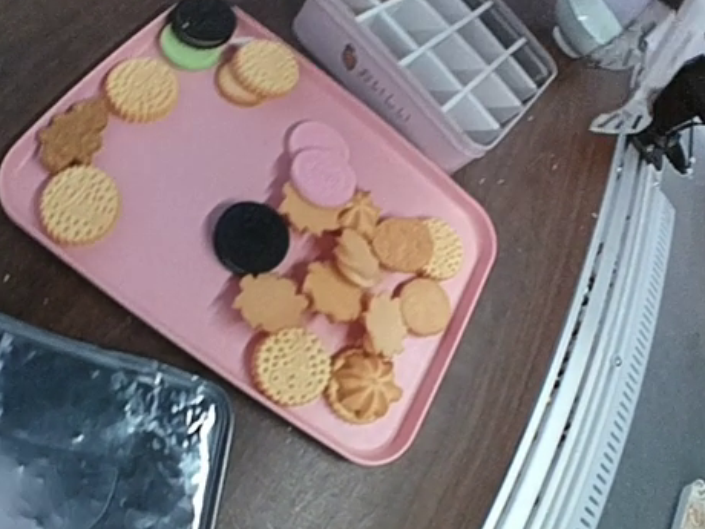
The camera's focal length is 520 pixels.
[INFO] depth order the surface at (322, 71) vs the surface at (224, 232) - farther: The surface at (322, 71).
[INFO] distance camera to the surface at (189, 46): 32.5cm.
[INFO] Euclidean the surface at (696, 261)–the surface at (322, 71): 54.4cm.
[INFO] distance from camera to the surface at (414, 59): 36.8cm.
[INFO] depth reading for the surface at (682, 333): 52.8cm.
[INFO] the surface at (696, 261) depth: 59.1cm.
